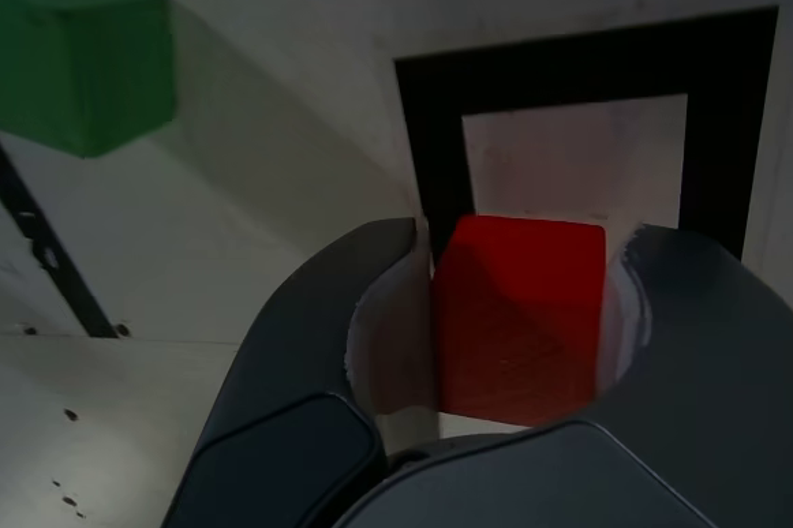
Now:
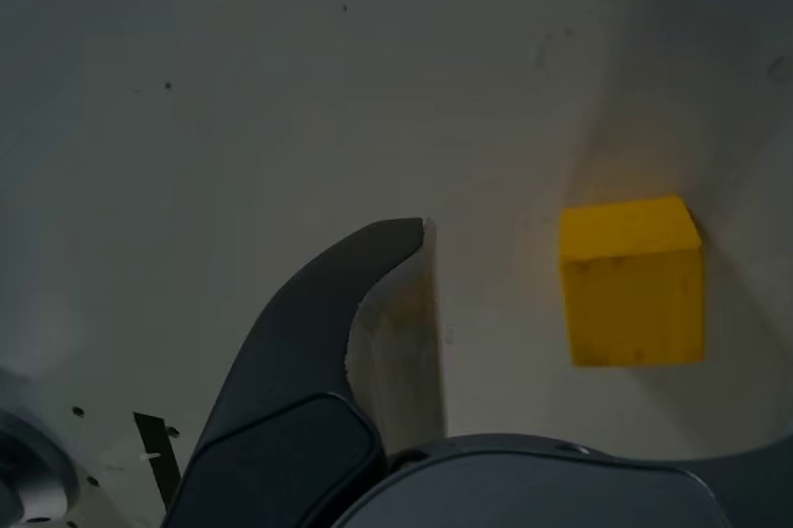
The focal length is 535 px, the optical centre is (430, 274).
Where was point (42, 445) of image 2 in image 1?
out of view
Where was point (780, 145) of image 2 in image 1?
out of view
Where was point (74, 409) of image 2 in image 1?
out of view
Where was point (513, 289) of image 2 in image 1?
out of view
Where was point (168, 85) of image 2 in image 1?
out of view
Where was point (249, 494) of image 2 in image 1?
on the gripper
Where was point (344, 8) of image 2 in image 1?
out of view
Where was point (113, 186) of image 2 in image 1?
out of view
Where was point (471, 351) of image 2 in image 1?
out of view
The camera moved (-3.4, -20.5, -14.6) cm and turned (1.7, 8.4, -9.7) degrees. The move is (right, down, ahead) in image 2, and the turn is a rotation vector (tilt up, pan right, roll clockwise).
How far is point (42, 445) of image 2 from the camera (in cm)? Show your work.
Same point in image 1: out of view, so can't triangulate
Depth ~ 34.3 cm
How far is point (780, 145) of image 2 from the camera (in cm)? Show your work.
Same point in image 1: out of view, so can't triangulate
Depth ~ 16.6 cm
